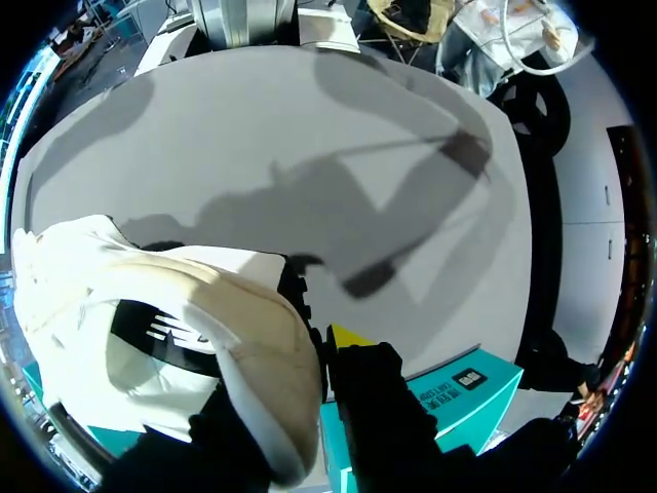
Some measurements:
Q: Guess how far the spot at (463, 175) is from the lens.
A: 33.4 centimetres
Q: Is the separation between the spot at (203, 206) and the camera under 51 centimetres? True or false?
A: true
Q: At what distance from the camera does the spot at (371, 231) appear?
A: 29.6 centimetres
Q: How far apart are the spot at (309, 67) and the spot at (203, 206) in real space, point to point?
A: 28.2 centimetres
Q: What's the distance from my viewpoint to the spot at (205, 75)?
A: 23.9 centimetres
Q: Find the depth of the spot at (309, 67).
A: 27.3 centimetres
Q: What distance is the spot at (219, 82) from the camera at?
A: 24.6 centimetres
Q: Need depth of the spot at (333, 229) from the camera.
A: 28.5 centimetres
